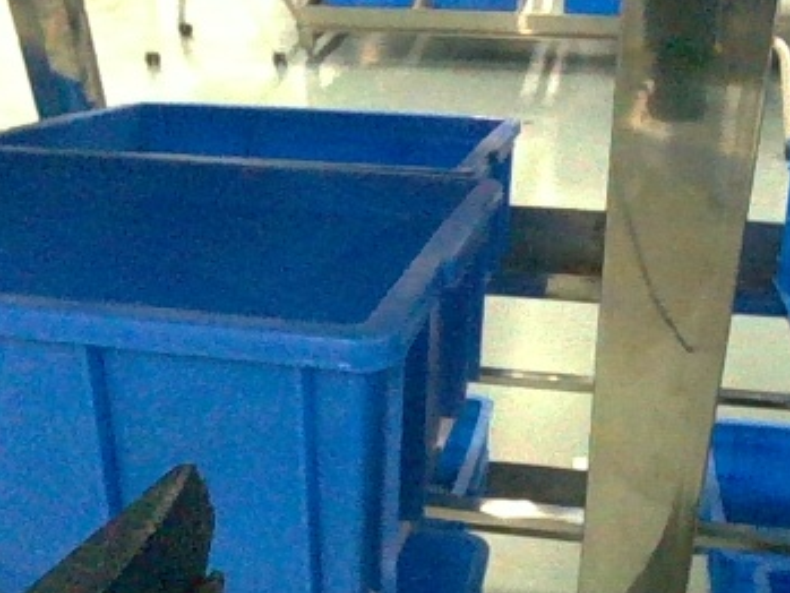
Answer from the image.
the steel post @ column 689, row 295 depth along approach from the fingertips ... 15.0 centimeters.
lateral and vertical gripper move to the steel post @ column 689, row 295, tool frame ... 4.2 centimeters right; 6.4 centimeters down.
